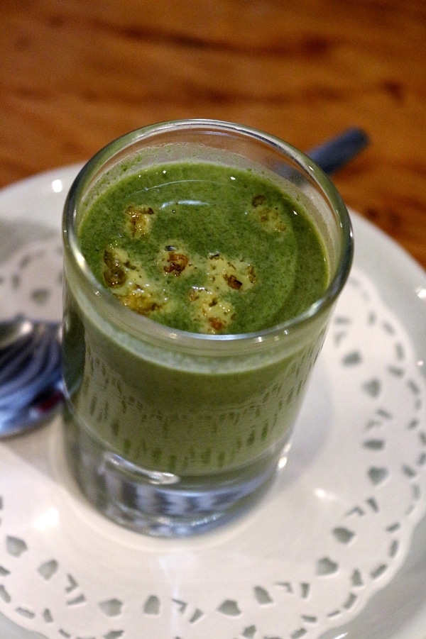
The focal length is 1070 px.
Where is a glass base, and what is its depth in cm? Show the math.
Location: (162, 489)
Endpoints: (73, 476), (256, 501)
Apparent size = sqrt((256 - 73)^2 + (501 - 476)^2) = 185 px
Real size ≈ 3.8 cm
Distance from the camera = focal length * real size / apparent size = 1070 * 3.8 / 185 = 22.0 cm
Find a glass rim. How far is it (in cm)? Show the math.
Location: (182, 333)
Endpoints: (64, 212), (352, 252)
Apparent size = sqrt((352 - 64)^2 + (252 - 212)^2) = 291 px
Real size ≈ 5.1 cm
Distance from the camera = focal length * real size / apparent size = 1070 * 5.1 / 291 = 18.8 cm
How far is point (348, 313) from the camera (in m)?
0.26
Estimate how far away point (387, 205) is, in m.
0.30
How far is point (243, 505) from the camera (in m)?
0.22
